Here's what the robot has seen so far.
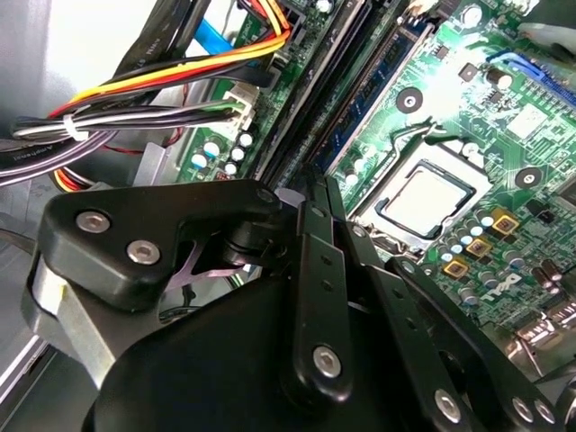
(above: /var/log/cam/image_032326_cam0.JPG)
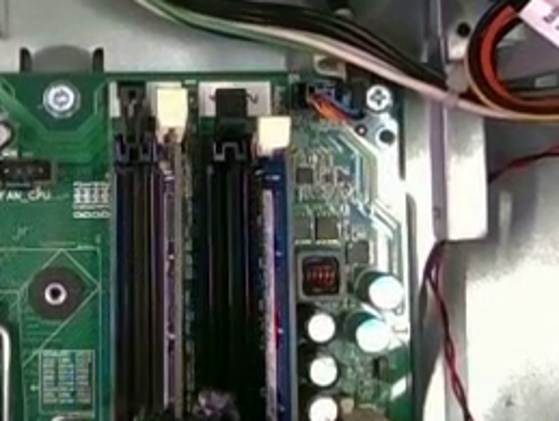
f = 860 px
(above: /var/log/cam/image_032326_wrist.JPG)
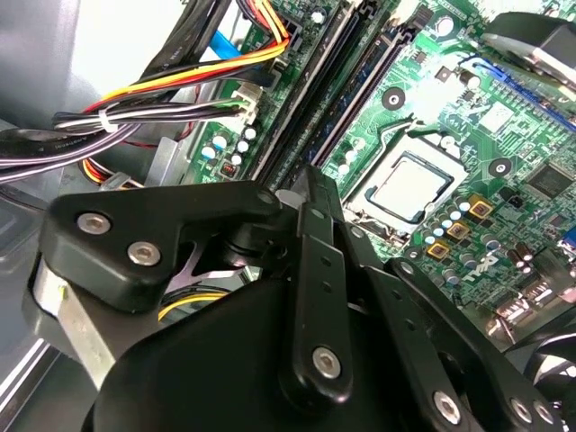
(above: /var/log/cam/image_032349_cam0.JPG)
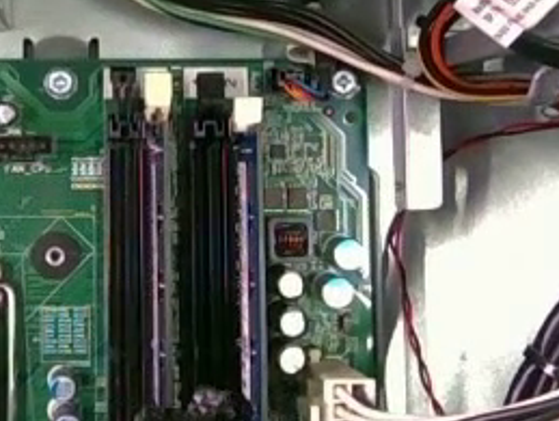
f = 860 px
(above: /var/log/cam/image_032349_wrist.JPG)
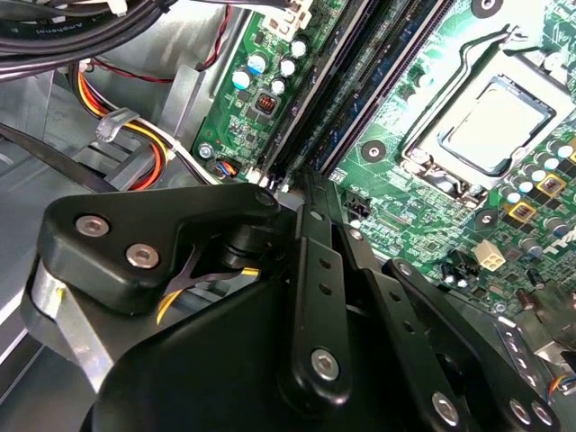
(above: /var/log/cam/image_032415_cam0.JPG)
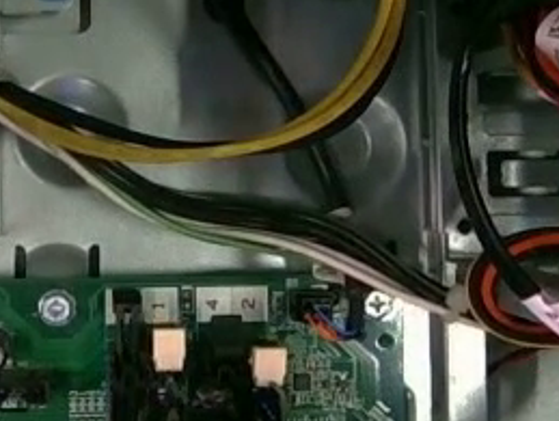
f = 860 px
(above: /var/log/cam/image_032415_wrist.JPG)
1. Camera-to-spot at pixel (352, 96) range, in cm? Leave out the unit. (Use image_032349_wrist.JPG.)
22.5
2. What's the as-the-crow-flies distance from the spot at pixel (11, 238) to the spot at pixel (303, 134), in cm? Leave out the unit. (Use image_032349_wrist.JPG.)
7.9
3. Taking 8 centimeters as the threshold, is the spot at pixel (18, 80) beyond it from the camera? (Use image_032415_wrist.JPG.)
yes
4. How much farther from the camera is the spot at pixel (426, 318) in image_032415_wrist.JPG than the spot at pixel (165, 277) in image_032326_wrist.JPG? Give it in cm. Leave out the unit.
3.1
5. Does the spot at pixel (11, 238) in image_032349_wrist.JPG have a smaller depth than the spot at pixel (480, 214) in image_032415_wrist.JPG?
no
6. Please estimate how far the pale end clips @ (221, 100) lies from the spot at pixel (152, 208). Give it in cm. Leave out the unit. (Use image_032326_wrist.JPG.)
2.9
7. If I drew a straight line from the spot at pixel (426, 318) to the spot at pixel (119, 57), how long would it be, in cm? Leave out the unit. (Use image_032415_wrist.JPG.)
9.6
